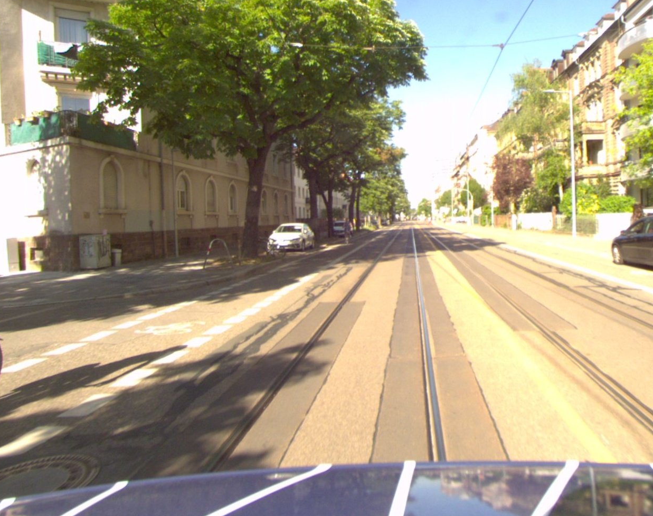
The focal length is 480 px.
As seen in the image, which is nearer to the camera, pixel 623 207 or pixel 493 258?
pixel 493 258

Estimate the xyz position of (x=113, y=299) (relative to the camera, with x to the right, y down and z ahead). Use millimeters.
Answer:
(-4748, 908, 12311)

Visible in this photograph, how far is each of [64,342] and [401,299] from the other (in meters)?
5.66

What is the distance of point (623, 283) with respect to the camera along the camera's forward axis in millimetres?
10474

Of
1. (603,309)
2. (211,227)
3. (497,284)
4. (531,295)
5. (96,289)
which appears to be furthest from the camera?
(211,227)

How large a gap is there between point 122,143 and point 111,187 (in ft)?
5.87

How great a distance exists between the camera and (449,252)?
851 inches

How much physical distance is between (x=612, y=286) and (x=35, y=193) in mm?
17622

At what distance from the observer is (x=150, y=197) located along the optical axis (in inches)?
803

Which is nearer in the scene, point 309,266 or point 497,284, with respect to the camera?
point 497,284

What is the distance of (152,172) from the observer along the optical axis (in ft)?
67.7

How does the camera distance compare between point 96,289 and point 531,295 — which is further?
point 96,289

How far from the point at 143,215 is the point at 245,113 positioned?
5.82m

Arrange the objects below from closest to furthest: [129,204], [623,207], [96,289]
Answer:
[96,289], [129,204], [623,207]

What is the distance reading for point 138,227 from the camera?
64.5 ft

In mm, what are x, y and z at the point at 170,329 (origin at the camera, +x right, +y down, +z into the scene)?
(-2446, 1139, 8608)

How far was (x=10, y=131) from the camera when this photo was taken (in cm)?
1808

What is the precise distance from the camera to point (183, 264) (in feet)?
62.1

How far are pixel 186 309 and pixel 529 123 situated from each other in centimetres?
3070

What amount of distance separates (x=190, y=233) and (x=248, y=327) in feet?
53.9

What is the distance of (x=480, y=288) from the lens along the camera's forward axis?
10862 mm

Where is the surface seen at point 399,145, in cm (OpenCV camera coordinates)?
(776, -1151, 4792)

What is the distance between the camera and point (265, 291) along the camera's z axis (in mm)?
12349
